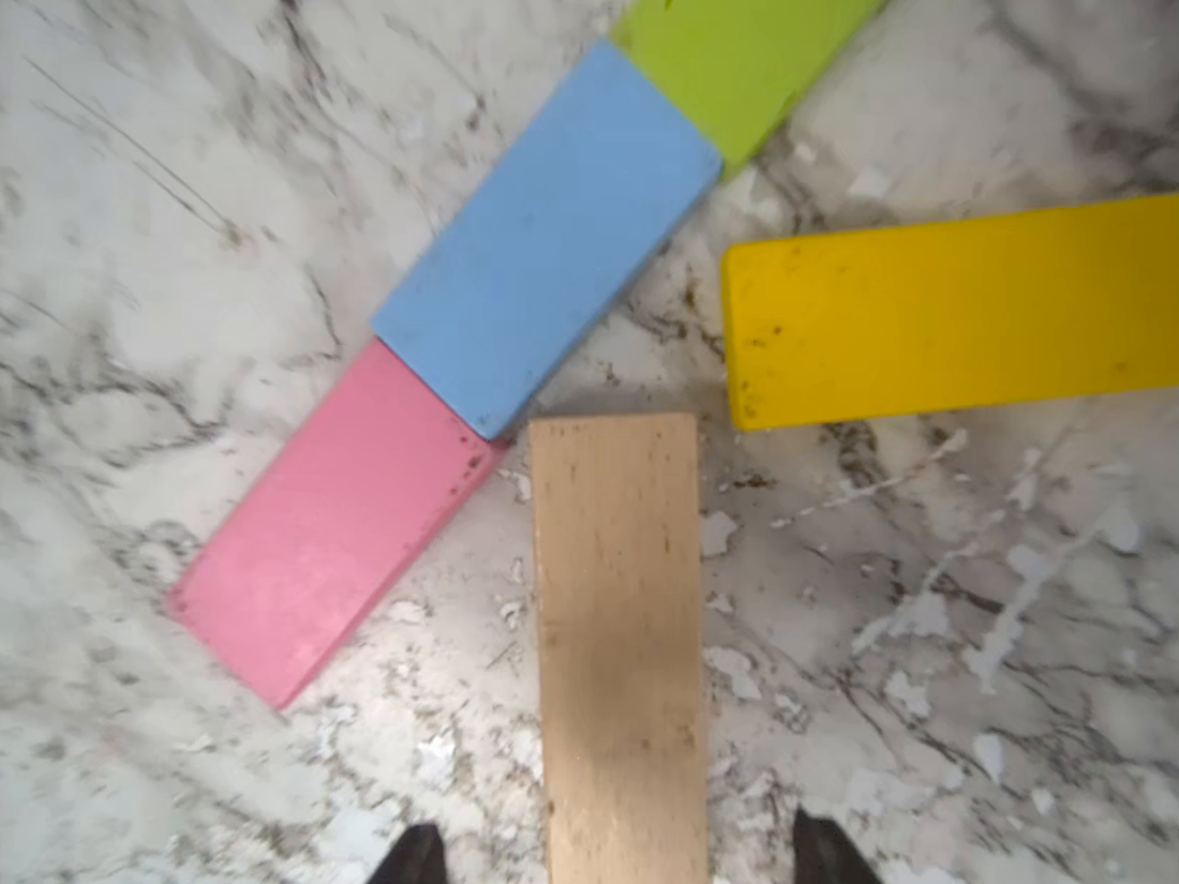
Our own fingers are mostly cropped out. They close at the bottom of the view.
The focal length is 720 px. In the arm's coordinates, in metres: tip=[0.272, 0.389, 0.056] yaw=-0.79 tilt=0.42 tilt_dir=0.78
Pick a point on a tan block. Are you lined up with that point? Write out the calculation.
Tan block: pixel (618, 669)
Spot straight below the gripper: (604, 757)
Offset right in the picture ~ 0.003 m
Offset up in the picture ~ 0.016 m
Picture right, in the arm's axes = (cos(yaw), sin(yaw)) = (cos(-0.79), sin(-0.79)) = (0.704, -0.710)
Picture up, in the arm's axes = (-sin(yaw), cos(yaw)) = (0.710, 0.704)
Move = offset right * picture right + offset up * picture up = 0.003 * (0.704, -0.710) + 0.016 * (0.710, 0.704) = (0.013, 0.009) m
Target = tip + move = (0.272, 0.389) + (0.013, 0.009) = (0.285, 0.398) m
Length of the move = sqrt(0.013**2 + 0.009**2) = 0.016 m
Lined up (within 0.02 m)? 0.016 < 0.02, so yes
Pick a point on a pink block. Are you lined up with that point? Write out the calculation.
Pink block: pixel (336, 535)
Spot straight below the gripper: (604, 757)
Offset right in the picture ~ -0.047 m
Offset up in the picture ~ 0.037 m
Picture right, in the arm's axes = (cos(yaw), sin(yaw)) = (cos(-0.79), sin(-0.79)) = (0.704, -0.710)
Picture up, in the arm's axes = (-sin(yaw), cos(yaw)) = (0.710, 0.704)
Move = offset right * picture right + offset up * picture up = -0.047 * (0.704, -0.710) + 0.037 * (0.710, 0.704) = (-0.007, 0.059) m
Target = tip + move = (0.272, 0.389) + (-0.007, 0.059) = (0.265, 0.448) m
Length of the move = sqrt((-0.007)**2 + 0.059**2) = 0.059 m
Lined up (within 0.02 m)? 0.059 >= 0.02, so no
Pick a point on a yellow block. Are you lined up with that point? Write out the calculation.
Yellow block: pixel (1002, 305)
Spot straight below the gripper: (604, 757)
Offset right in the picture ~ 0.066 m
Offset up in the picture ~ 0.074 m
Picture right, in the arm's axes = (cos(yaw), sin(yaw)) = (cos(-0.79), sin(-0.79)) = (0.704, -0.710)
Picture up, in the arm's axes = (-sin(yaw), cos(yaw)) = (0.710, 0.704)
Move = offset right * picture right + offset up * picture up = 0.066 * (0.704, -0.710) + 0.074 * (0.710, 0.704) = (0.099, 0.005) m
Target = tip + move = (0.272, 0.389) + (0.099, 0.005) = (0.371, 0.394) m
Length of the move = sqrt(0.099**2 + 0.005**2) = 0.099 m
Lined up (within 0.02 m)? 0.099 >= 0.02, so no
